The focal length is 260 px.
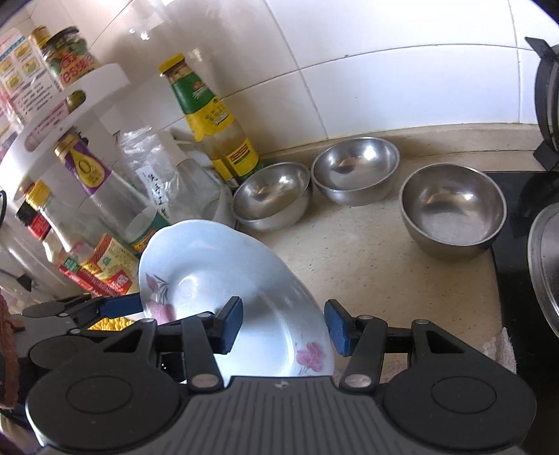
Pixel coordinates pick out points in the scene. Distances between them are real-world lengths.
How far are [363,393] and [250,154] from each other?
1.214 feet

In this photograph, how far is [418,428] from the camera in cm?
3.7

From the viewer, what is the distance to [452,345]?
66mm

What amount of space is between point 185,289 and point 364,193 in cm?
21.6

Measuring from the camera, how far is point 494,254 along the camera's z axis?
19.6 cm

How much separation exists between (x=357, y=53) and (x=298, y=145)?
0.18 metres

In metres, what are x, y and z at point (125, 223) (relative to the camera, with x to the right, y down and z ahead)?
(-0.182, -0.023, 0.271)

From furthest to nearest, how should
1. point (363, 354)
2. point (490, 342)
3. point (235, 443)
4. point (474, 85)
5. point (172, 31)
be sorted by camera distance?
point (172, 31) > point (474, 85) > point (490, 342) > point (363, 354) > point (235, 443)

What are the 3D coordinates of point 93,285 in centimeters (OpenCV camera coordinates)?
(-26.6, 6.0, 30.4)

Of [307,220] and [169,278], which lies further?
[307,220]

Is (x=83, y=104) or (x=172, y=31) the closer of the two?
(x=83, y=104)

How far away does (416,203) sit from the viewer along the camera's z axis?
245mm

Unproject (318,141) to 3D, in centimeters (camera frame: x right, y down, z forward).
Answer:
(6.0, -16.0, 39.3)

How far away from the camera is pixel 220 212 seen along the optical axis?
352mm

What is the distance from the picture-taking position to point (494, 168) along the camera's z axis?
26.6 cm

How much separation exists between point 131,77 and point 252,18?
24.3 cm

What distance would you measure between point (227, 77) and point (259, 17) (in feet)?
0.36

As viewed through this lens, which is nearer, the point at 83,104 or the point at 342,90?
the point at 83,104

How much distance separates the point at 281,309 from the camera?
138mm

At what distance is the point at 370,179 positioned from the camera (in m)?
0.32

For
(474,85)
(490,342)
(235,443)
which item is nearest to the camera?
(235,443)

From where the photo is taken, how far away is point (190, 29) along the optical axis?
0.27 m

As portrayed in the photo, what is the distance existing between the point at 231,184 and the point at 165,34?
0.28 m
